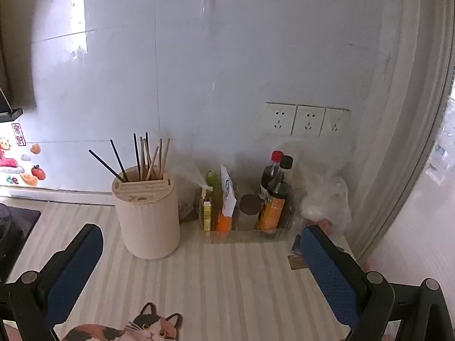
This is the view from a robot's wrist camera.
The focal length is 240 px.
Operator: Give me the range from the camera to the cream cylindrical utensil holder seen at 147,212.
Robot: 45.7 cm or so.
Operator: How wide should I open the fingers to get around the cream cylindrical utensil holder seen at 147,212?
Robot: Probably around 13.1 cm.
